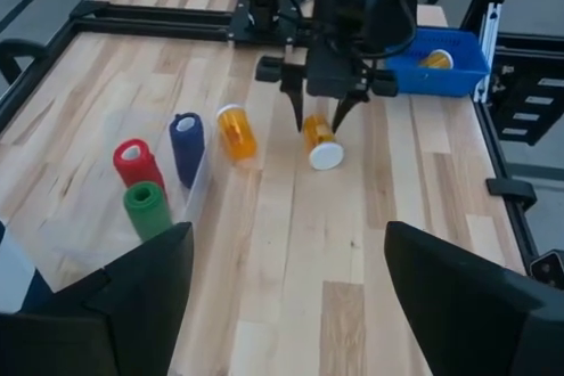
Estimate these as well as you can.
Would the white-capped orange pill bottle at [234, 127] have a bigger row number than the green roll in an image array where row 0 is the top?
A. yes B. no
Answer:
B
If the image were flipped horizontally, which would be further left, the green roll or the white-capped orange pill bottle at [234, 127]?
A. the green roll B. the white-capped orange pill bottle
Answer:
B
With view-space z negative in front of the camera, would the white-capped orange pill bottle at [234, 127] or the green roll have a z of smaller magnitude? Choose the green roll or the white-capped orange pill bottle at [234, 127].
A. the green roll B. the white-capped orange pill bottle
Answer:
A
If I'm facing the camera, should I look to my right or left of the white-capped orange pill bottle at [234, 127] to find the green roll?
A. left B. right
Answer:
B
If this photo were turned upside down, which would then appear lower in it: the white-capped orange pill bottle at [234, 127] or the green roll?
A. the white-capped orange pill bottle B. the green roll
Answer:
A
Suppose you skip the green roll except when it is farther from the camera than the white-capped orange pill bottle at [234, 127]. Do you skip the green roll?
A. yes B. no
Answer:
A
